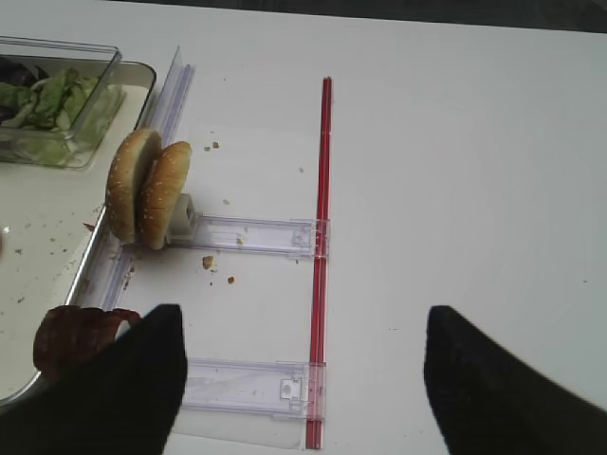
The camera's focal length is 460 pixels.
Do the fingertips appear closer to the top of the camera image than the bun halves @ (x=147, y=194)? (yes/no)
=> No.
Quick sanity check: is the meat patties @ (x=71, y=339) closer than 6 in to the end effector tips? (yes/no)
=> No.
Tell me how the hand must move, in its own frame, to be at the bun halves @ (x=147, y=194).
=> 4.5 in left, then 1.5 in down, then 8.7 in forward.
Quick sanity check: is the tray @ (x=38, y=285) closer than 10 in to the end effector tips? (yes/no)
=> No.
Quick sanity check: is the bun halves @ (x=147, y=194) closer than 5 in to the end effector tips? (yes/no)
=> No.
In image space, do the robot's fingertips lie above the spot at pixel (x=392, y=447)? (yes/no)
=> Yes.
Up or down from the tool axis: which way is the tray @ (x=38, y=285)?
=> Down.
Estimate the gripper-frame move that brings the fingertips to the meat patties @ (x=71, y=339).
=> 5.5 in left, then 4.0 in down, then 5.3 in forward.
